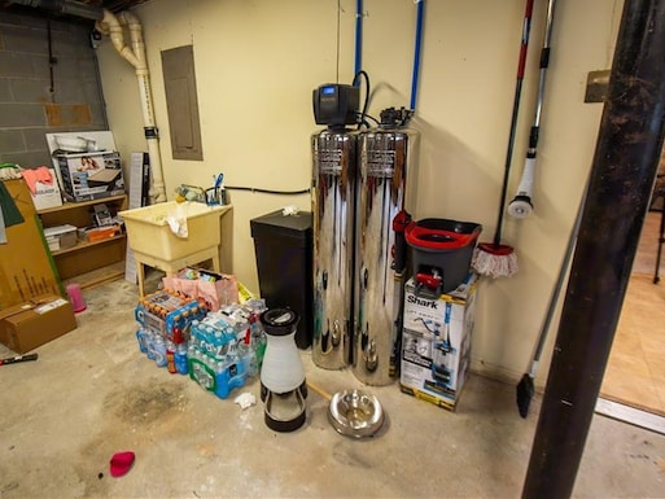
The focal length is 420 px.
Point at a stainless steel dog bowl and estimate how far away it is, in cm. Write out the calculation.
Position in the image: (355, 414)
Edge pixels: (329, 405), (383, 423)
Apparent span = √((383 − 329)² + (423 − 405)²) = 57 px
Actual span ≈ 27.7 cm
Distance = focal length × actual span / apparent span = 420 × 27.7 / 57 = 204.1 cm
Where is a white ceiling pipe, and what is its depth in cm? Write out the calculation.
Position in the image: (143, 91)
Edge pixels: (122, 12), (163, 201)
Apparent span = √((163 − 122)² + (201 − 12)²) = 193 px
Actual span ≈ 157.3 cm
Distance = focal length × actual span / apparent span = 420 × 157.3 / 193 = 342.3 cm
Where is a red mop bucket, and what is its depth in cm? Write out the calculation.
Position in the image: (442, 250)
Edge pixels: (423, 219), (463, 281)
Apparent span = √((463 − 423)² + (281 − 219)²) = 74 px
Actual span ≈ 34.7 cm
Distance = focal length × actual span / apparent span = 420 × 34.7 / 74 = 196.9 cm
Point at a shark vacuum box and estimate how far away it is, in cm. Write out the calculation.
Position in the image: (437, 342)
Edge pixels: (429, 402), (442, 294)
Apparent span = √((442 − 429)² + (402 − 294)²) = 109 px
Actual span ≈ 53.5 cm
Distance = focal length × actual span / apparent span = 420 × 53.5 / 109 = 206.1 cm
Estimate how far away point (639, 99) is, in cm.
115.1
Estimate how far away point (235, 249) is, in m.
3.332
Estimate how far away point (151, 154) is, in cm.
360.8
